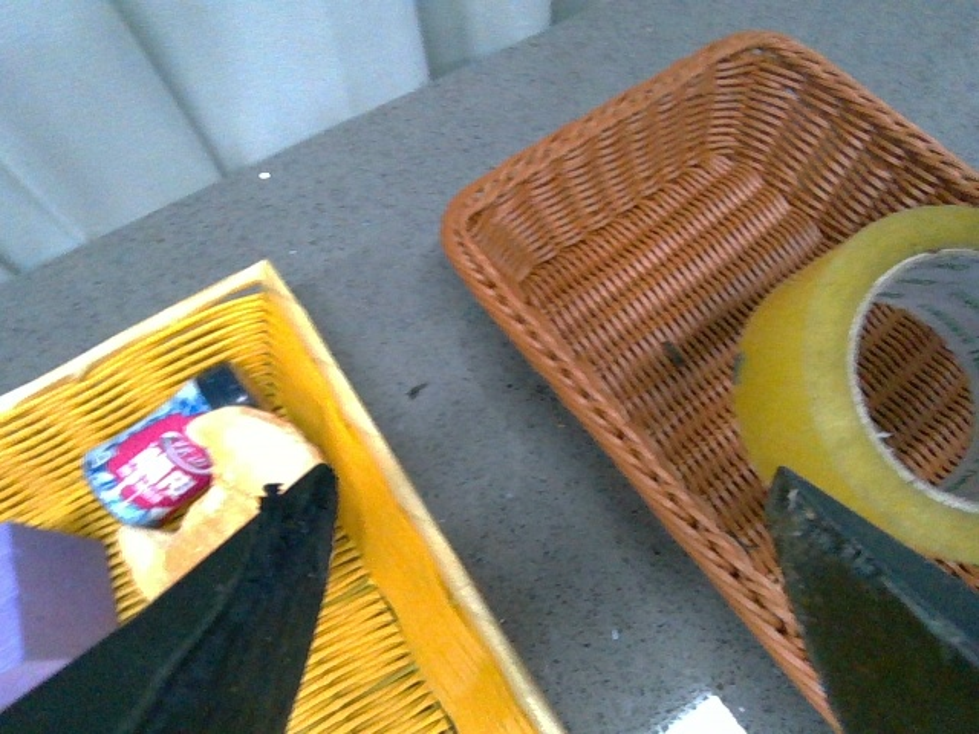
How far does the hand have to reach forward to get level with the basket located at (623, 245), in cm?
About 27.1 cm.
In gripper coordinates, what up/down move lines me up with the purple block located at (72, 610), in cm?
14.7 cm down.
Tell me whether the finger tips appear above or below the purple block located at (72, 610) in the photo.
Above.
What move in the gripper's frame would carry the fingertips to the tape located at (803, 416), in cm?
10.1 cm to the right, then 5.2 cm down, then 10.0 cm forward.
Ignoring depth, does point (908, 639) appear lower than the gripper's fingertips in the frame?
Yes.
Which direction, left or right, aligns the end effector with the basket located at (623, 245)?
Right.
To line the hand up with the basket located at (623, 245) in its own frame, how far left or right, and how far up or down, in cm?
7.0 cm to the right, then 4.6 cm down.
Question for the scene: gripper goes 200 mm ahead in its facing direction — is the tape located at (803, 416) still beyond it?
No.
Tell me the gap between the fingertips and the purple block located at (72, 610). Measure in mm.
About 255 mm.
